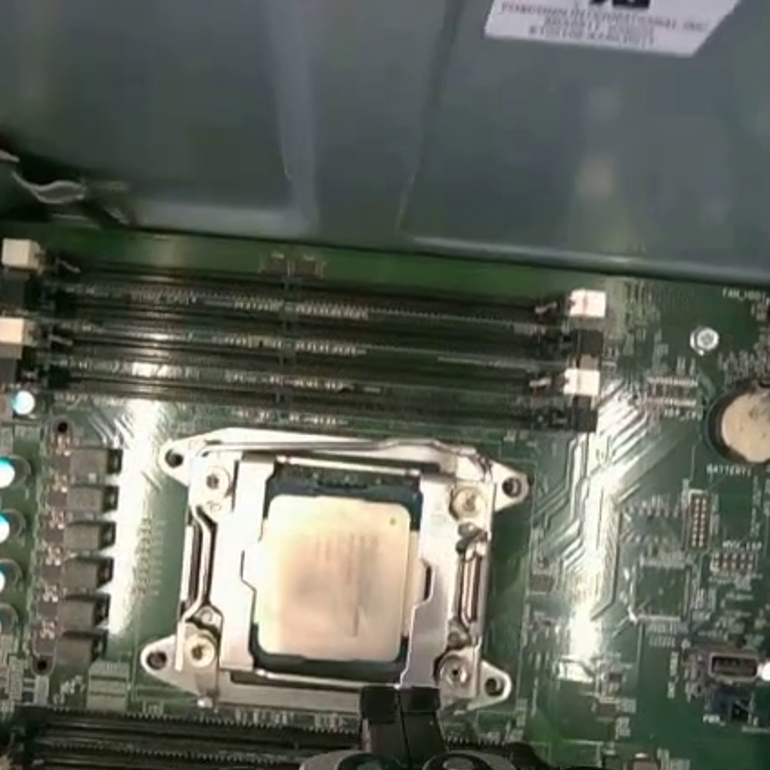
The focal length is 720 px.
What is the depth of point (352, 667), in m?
0.195
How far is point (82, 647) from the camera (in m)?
0.191
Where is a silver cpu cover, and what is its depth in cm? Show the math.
Position in the image: (339, 551)
Edge pixels: (185, 562), (487, 583)
Apparent span = sqrt((487 - 185)**2 + (583 - 562)**2) = 303 px
True span ~ 8.2 cm
Depth = focal length * true span / apparent span = 720 * 8.2 / 303 = 19.5 cm
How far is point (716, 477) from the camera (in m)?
0.203
